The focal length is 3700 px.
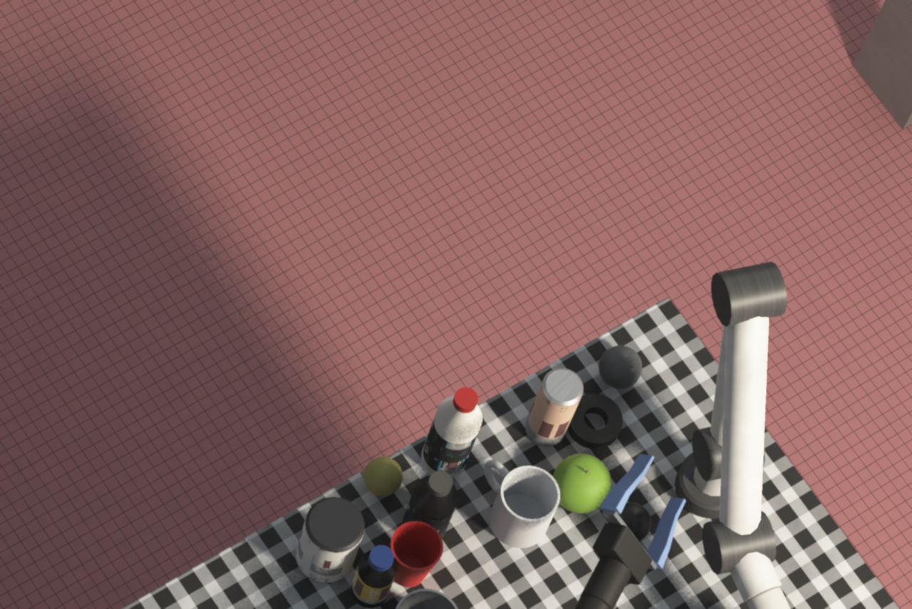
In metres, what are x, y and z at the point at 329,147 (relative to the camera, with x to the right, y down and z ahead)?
(-0.204, -0.252, 5.952)

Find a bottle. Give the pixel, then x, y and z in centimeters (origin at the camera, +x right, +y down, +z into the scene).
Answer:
[374,577], at (-10.1, 33.7, 456.9)

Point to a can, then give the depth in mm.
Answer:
[553, 406], 4674 mm

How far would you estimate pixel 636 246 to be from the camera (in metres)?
5.960

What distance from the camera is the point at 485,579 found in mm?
4688

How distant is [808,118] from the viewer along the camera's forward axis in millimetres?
6117

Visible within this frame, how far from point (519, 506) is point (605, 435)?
0.494 ft

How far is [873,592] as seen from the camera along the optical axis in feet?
15.631

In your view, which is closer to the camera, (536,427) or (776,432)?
(536,427)

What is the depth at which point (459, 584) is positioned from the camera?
15.354ft

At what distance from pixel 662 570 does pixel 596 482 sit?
14.7cm

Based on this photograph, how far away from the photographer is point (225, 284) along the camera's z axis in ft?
19.079

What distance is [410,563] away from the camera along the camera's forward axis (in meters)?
4.678

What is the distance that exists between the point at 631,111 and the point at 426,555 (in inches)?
62.11

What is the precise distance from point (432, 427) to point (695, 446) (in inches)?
13.22

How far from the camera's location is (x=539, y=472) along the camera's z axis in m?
4.674

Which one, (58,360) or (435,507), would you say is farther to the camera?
(58,360)

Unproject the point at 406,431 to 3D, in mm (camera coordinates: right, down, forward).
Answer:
(-77, 198, 5752)

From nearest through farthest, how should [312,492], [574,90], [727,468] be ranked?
[727,468] → [312,492] → [574,90]
